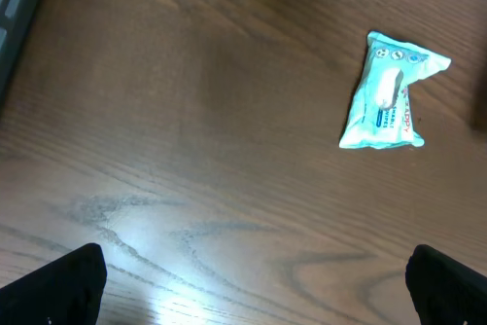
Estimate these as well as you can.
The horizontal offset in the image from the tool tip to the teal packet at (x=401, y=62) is 16.1 cm to the right.
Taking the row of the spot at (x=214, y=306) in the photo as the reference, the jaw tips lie above it.
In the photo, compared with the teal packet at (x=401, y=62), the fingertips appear lower.
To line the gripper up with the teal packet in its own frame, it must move 0.7 cm up.
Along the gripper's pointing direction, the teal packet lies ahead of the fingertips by 28.3 cm.
